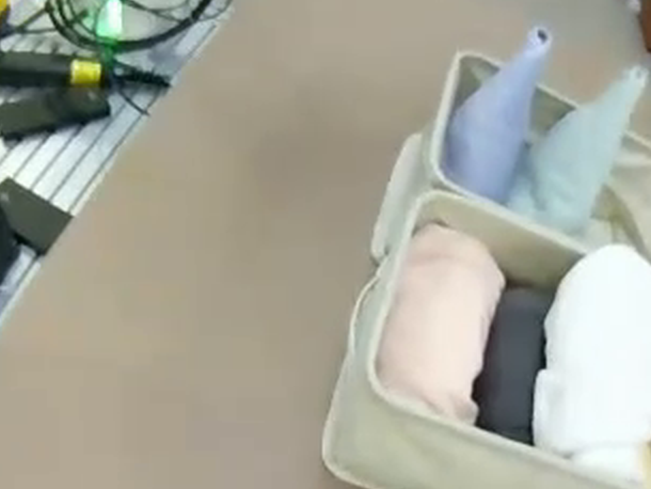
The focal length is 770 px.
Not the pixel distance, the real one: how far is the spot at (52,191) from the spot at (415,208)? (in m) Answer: 0.491 meters
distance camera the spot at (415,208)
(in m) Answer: 0.623 meters
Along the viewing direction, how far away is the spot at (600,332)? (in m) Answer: 0.576 meters
